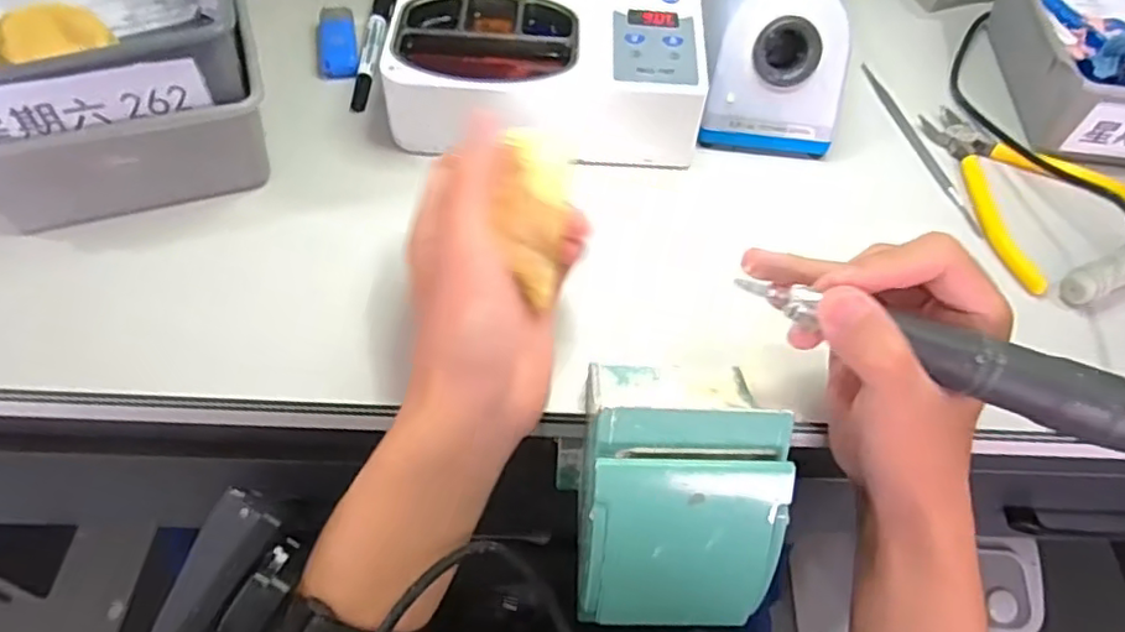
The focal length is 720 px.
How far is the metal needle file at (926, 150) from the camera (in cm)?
48.0
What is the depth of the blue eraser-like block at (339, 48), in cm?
48.6
